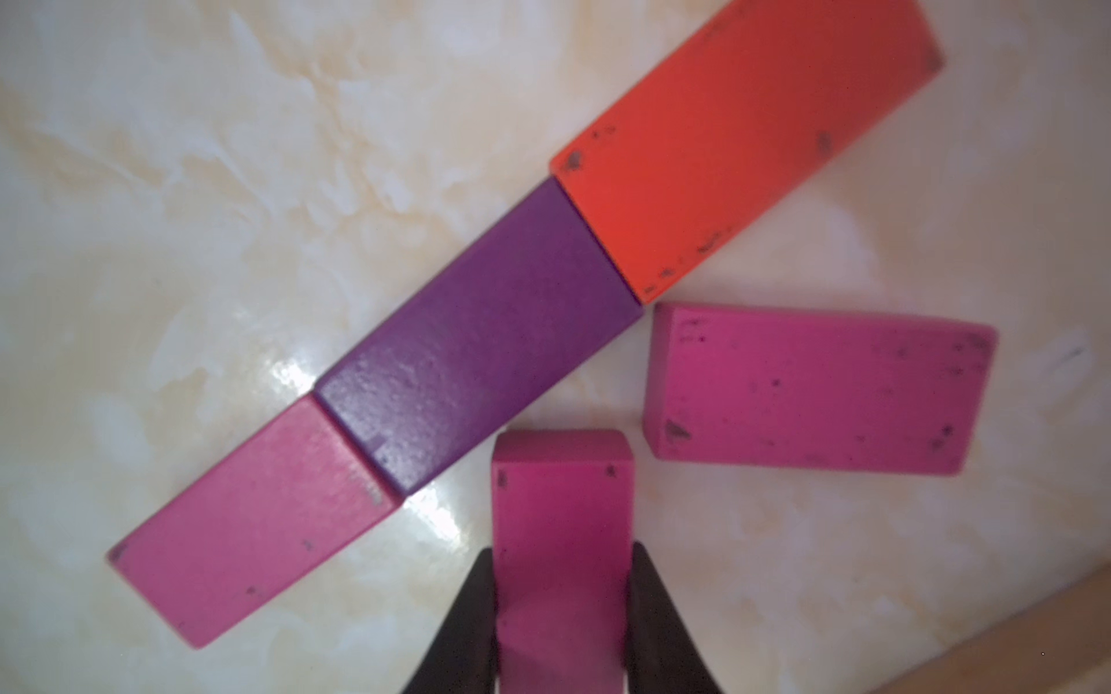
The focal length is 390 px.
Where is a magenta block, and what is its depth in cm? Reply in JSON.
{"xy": [811, 391], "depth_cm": 7.5}
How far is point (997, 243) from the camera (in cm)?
8.2
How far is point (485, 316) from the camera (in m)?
0.072
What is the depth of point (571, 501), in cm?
7.8
